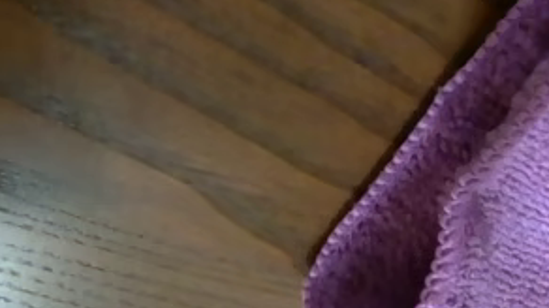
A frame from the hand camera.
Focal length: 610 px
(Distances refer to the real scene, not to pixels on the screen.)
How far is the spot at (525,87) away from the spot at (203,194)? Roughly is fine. 64 mm.
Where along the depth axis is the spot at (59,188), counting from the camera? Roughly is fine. 116 mm.
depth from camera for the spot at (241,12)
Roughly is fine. 110 mm.
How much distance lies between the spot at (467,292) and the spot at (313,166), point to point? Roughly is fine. 38 mm.
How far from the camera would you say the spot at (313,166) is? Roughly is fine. 130 mm.
